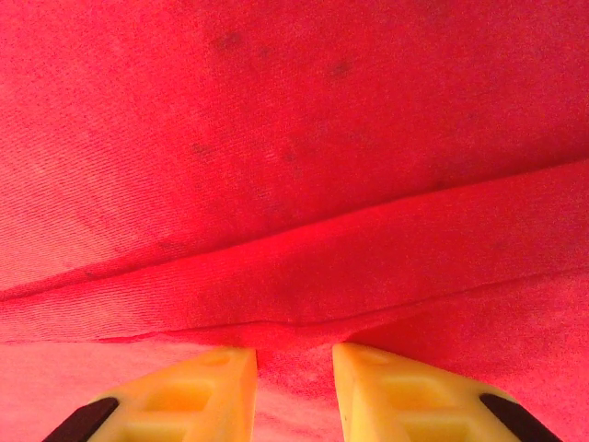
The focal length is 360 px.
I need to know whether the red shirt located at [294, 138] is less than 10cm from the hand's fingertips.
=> yes
